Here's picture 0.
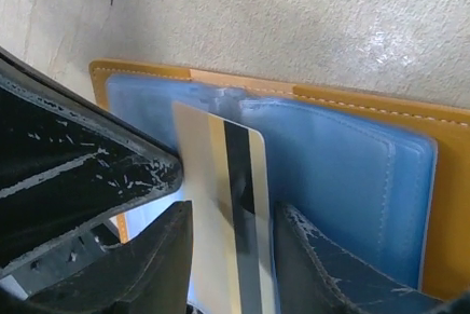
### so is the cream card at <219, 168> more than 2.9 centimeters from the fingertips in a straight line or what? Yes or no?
No

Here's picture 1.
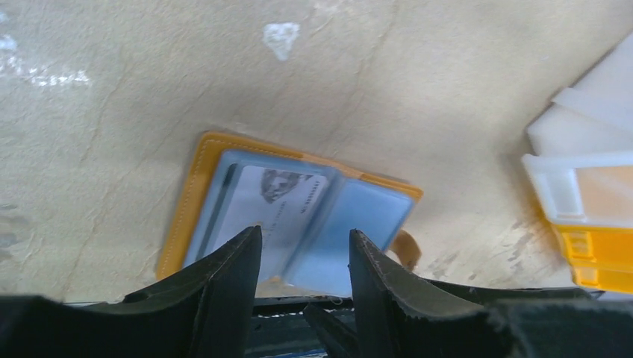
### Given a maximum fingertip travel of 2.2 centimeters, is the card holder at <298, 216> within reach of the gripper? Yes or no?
No

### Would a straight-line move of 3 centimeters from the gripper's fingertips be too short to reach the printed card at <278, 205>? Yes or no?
Yes

